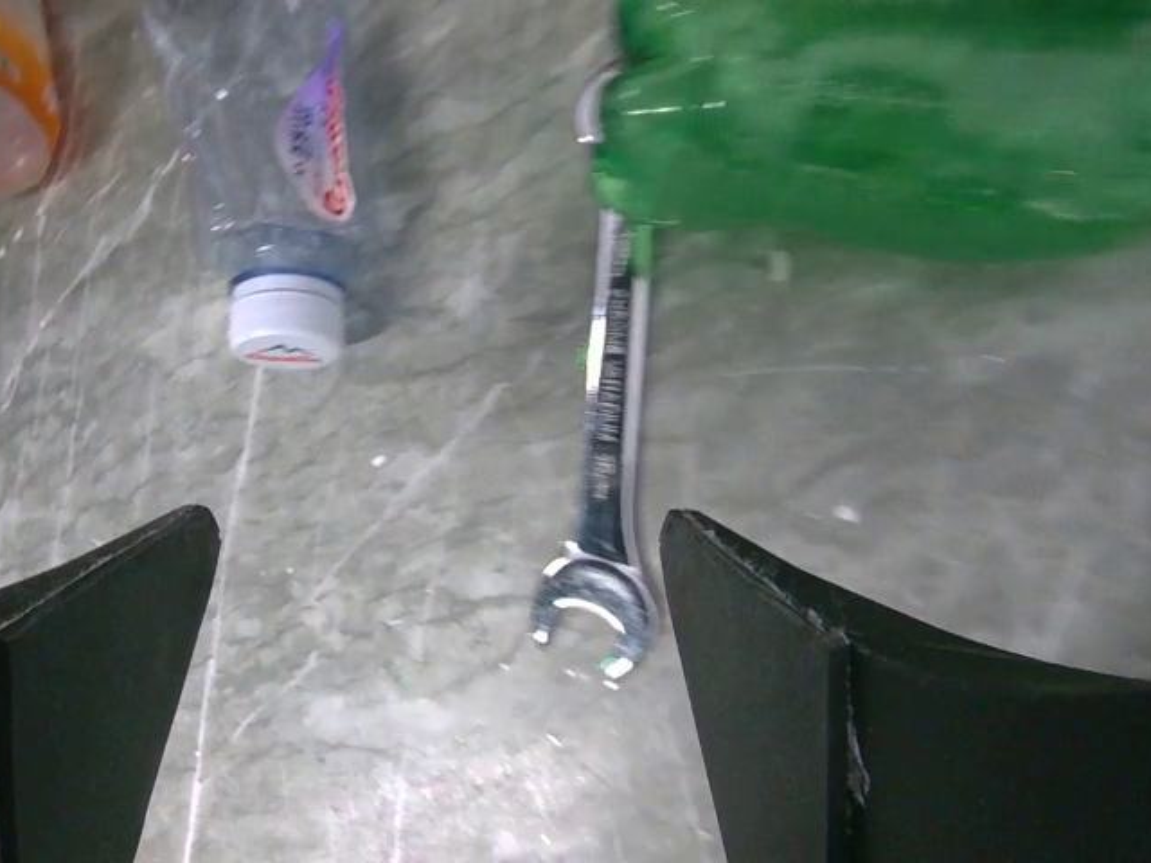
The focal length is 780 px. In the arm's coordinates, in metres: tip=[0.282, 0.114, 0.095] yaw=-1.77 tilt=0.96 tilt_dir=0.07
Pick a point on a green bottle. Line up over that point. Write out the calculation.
Green bottle: pixel (916, 117)
Spot straight below the gripper: (552, 504)
Error right in the image ≈ 0.088 m
Error up in the image ≈ 0.080 m
Image right, in the arm's axes = (cos(yaw), sin(yaw)) = (cos(-1.77), sin(-1.77)) = (-0.198, -0.980)
Image up, in the arm's axes = (-sin(yaw), cos(yaw)) = (0.980, -0.198)
Move = error right · image right + error up · image up = 0.088 · (-0.198, -0.980) + 0.080 · (0.980, -0.198) = (0.061, -0.102) m
Goal = tip + move = (0.282, 0.114) + (0.061, -0.102) = (0.343, 0.012) m
Distance to move = √(0.061² + (-0.102)²) = 0.119 m
Already lined up (within 0.02 m)? 0.119 ≥ 0.02, so no
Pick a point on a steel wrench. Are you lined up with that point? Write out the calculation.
Steel wrench: pixel (606, 468)
Spot straight below the gripper: (552, 504)
Error right in the image ≈ 0.016 m
Error up in the image ≈ 0.010 m
Image right, in the arm's axes = (cos(yaw), sin(yaw)) = (cos(-1.77), sin(-1.77)) = (-0.198, -0.980)
Image up, in the arm's axes = (-sin(yaw), cos(yaw)) = (0.980, -0.198)
Move = error right · image right + error up · image up = 0.016 · (-0.198, -0.980) + 0.010 · (0.980, -0.198) = (0.007, -0.018) m
Goal = tip + move = (0.282, 0.114) + (0.007, -0.018) = (0.289, 0.096) m
Distance to move = √(0.007² + (-0.018)²) = 0.019 m
Lined up (within 0.02 m)? 0.019 < 0.02, so yes
